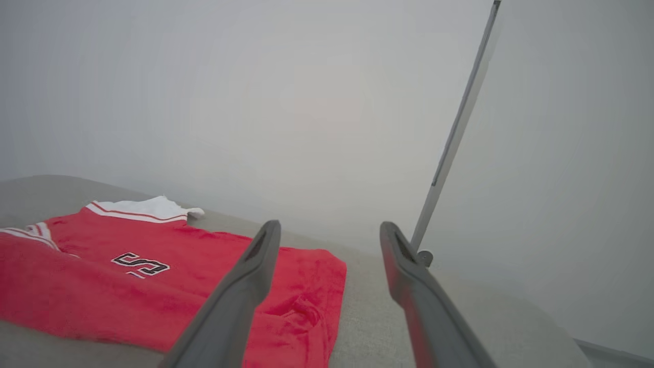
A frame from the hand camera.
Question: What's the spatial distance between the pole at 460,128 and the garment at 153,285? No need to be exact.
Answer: 543 mm

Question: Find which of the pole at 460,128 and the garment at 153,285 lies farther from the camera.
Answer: the pole

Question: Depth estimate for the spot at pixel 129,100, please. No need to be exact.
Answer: 601 mm

